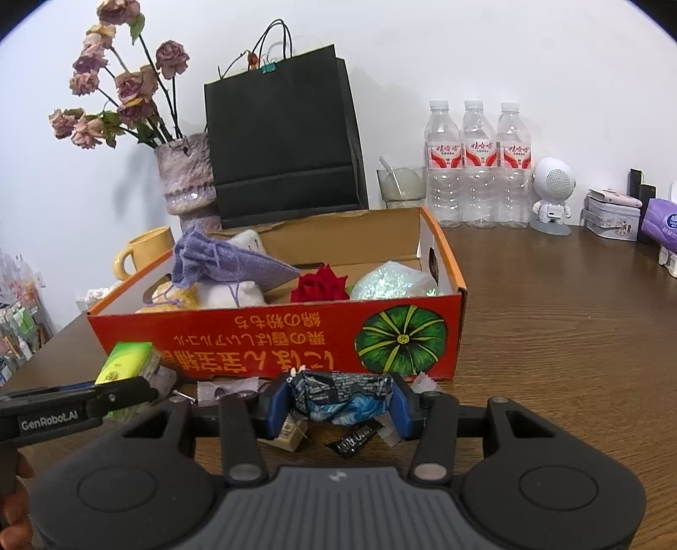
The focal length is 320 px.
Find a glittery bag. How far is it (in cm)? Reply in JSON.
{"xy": [393, 281], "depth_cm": 23.0}
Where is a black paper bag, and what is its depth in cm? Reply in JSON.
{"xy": [283, 147], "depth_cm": 45.1}
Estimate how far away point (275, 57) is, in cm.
45.8
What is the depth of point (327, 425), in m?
0.192
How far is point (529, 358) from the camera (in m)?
0.212
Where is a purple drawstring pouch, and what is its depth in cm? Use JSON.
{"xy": [224, 265], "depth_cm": 26.8}
